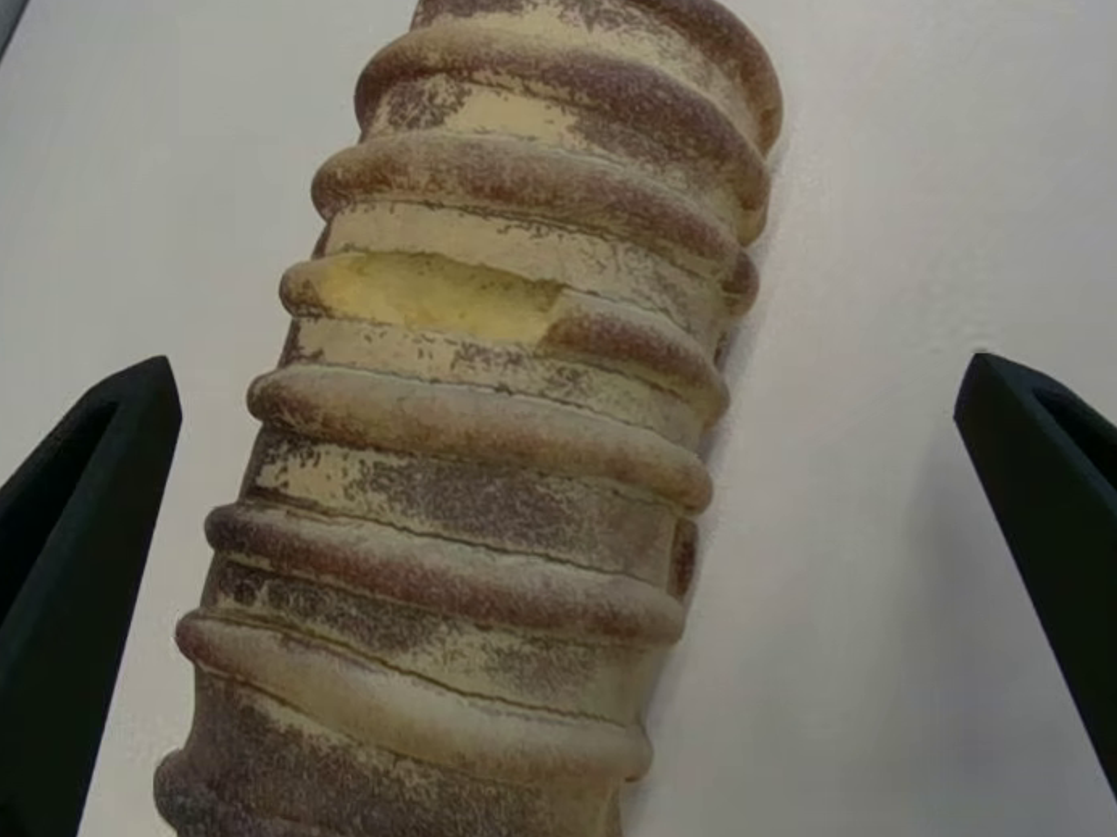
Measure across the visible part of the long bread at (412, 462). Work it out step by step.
True size ≈ 6.3 cm
Endpoints: (258, 424), (696, 532)
Size in the image = √((696 − 258)² + (532 − 424)²) = 451 px
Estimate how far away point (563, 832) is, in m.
0.129
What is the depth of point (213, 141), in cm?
20.3
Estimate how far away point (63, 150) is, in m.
0.211
